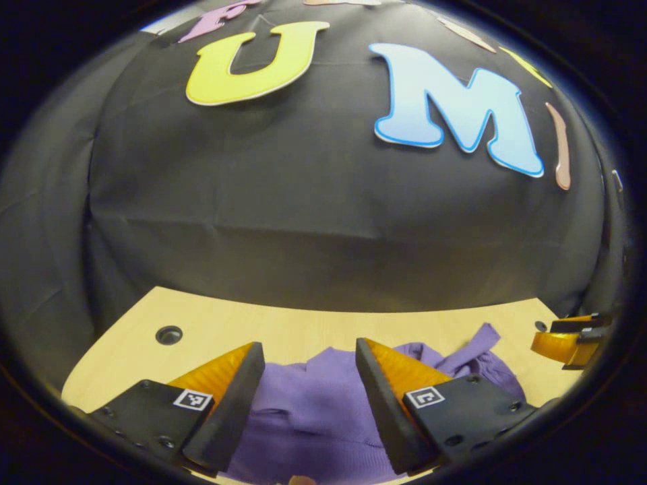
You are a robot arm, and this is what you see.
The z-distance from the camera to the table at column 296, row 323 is 39 cm.
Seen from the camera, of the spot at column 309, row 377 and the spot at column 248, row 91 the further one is the spot at column 248, row 91.
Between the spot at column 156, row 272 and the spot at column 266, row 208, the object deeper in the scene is the spot at column 156, row 272.
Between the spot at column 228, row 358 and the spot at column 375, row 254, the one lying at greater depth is the spot at column 375, row 254.
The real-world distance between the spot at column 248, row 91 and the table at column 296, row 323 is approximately 53 cm.
